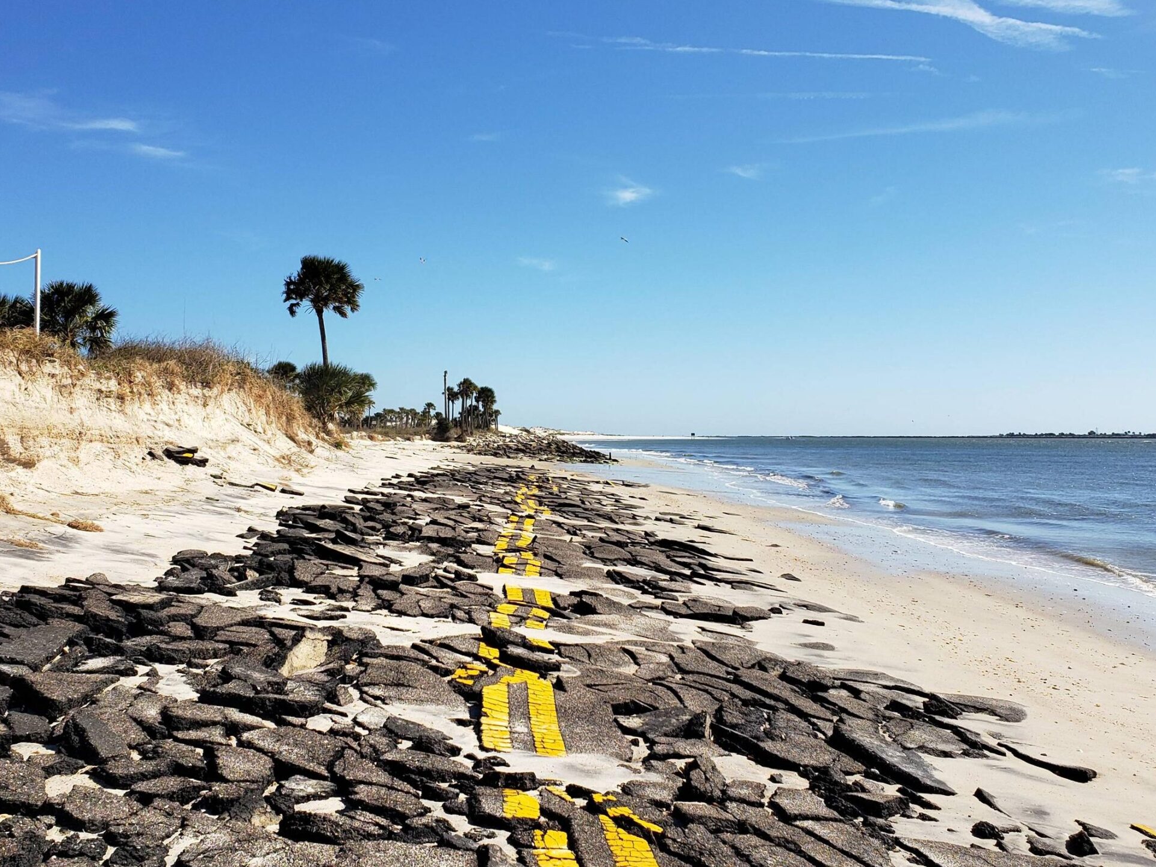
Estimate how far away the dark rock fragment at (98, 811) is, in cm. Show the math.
Endpoints: (54, 814), (141, 806)
Real span ~ 34.4 cm
Apparent span = sqrt((141 - 54)**2 + (814 - 806)**2) = 87 px
Focal length ~ 760 px
Depth = focal length * real span / apparent span = 760 * 34.4 / 87 = 300.5 cm
